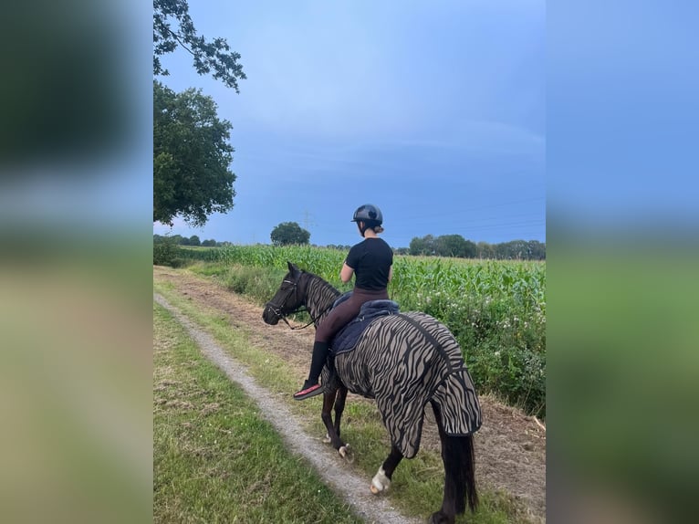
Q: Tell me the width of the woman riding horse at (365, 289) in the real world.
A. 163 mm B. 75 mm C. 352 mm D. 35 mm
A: C.
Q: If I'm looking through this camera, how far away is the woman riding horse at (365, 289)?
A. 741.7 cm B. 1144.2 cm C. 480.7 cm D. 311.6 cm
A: D.
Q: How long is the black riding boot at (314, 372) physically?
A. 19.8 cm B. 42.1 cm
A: B.
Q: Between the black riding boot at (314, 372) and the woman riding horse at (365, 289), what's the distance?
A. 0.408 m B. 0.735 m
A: B.
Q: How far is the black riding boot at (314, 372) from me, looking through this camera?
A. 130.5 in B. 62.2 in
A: A.
